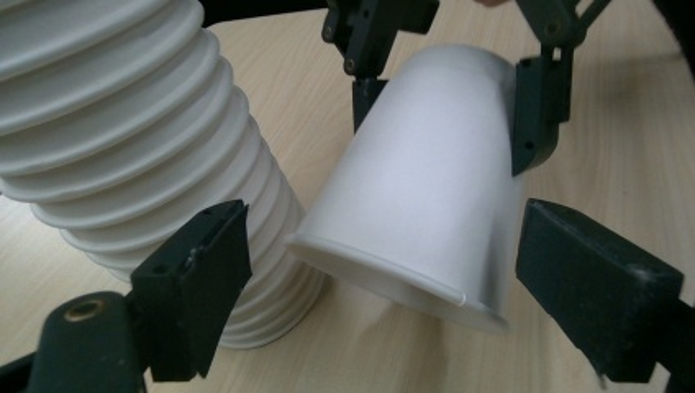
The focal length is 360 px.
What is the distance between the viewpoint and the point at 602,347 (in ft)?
0.199

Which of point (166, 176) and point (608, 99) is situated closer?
point (166, 176)

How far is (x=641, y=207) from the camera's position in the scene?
194 millimetres

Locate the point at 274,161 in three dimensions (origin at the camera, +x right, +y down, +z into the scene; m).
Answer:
(-0.036, -0.017, 0.174)

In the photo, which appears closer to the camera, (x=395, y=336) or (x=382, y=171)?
(x=382, y=171)

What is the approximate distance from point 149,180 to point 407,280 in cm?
8.5

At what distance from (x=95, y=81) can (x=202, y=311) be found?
0.068 m

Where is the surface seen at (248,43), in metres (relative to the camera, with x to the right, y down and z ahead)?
(-0.141, -0.219, 0.504)

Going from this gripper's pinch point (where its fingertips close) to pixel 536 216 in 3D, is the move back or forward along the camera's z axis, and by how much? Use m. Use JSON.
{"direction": "back", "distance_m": 0.034}

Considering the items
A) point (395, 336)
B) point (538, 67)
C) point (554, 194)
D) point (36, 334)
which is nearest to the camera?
point (538, 67)

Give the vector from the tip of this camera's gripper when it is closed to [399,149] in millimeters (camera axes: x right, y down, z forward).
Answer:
(7, -23, 2)

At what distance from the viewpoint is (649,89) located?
0.830 ft

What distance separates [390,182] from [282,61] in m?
0.374

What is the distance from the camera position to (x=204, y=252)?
71mm

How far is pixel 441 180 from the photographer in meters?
0.109

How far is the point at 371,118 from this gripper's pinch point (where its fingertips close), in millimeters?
42

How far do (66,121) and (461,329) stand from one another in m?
0.175

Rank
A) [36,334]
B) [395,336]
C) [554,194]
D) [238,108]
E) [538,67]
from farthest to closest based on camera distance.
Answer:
[36,334] → [554,194] → [395,336] → [238,108] → [538,67]

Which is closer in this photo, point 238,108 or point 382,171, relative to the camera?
point 382,171

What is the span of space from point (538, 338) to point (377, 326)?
0.248ft

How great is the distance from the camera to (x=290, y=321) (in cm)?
19.1

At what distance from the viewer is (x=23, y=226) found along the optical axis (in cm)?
32.8

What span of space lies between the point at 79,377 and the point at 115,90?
0.074 metres

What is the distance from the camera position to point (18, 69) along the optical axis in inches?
3.27

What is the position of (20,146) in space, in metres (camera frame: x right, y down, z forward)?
(-0.088, -0.014, 0.095)

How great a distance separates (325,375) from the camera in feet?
0.574

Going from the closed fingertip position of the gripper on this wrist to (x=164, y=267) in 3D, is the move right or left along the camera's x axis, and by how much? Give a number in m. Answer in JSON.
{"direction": "left", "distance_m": 0.043}
